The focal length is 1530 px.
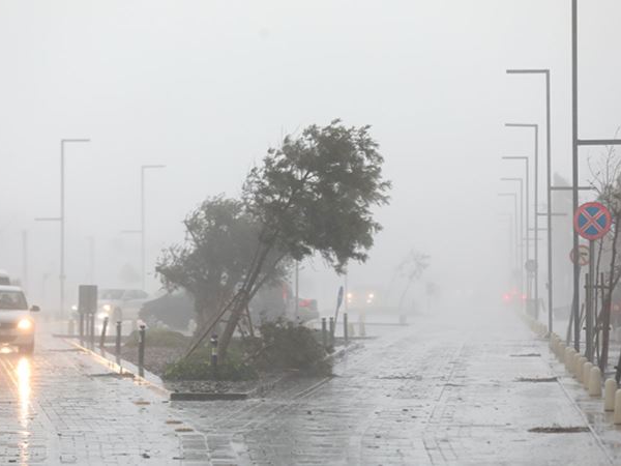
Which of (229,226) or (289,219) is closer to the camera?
(289,219)

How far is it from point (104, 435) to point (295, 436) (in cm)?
229

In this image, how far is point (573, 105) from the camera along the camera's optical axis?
108 ft

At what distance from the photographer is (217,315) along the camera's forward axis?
31158 millimetres

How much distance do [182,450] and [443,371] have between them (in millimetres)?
16697

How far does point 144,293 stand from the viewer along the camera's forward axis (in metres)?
66.8

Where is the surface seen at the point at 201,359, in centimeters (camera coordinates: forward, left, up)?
(2924, 208, -242)

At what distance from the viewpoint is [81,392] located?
25.2 meters

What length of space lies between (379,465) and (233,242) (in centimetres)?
2359

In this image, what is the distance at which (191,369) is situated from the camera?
91.5 ft

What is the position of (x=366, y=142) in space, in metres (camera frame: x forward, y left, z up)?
(29.36, -1.08, 1.74)

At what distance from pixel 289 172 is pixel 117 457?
13.6 meters

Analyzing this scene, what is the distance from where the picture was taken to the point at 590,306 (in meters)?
31.5

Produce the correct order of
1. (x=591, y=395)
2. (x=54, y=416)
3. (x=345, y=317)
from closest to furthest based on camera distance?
(x=54, y=416), (x=591, y=395), (x=345, y=317)

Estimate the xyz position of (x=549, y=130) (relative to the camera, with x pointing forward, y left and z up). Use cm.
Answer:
(5093, -793, 339)

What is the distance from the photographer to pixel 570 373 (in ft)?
104

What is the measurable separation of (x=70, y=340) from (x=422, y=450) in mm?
33418

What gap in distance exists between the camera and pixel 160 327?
4769 centimetres

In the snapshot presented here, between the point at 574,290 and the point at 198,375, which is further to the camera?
the point at 574,290

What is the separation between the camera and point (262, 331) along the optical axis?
3172cm

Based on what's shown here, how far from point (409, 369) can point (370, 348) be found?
12265 millimetres

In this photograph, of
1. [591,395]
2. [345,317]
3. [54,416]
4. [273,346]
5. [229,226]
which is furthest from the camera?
[345,317]

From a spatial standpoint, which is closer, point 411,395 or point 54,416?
point 54,416
